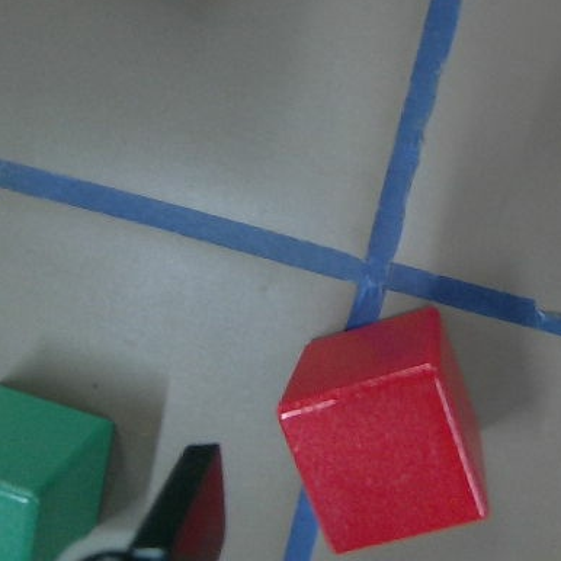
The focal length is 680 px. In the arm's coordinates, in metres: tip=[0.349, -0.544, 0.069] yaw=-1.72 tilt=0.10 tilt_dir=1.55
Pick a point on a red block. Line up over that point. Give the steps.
Red block: pixel (375, 412)
Spot straight below the gripper: (426, 410)
Gap right in the picture ≈ -0.014 m
Gap up in the picture ≈ -0.001 m
Picture right, in the arm's axes = (cos(yaw), sin(yaw)) = (cos(-1.72), sin(-1.72)) = (-0.149, -0.989)
Picture up, in the arm's axes = (-sin(yaw), cos(yaw)) = (0.989, -0.149)
Move = gap right · picture right + gap up · picture up = -0.014 · (-0.149, -0.989) + (-0.001) · (0.989, -0.149) = (0.001, 0.014) m
New position = tip + move = (0.349, -0.544) + (0.001, 0.014) = (0.350, -0.530) m
Length of the move = √(0.001² + 0.014²) = 0.014 m
Lined up before moving (within 0.02 m)? 0.014 < 0.02, so yes
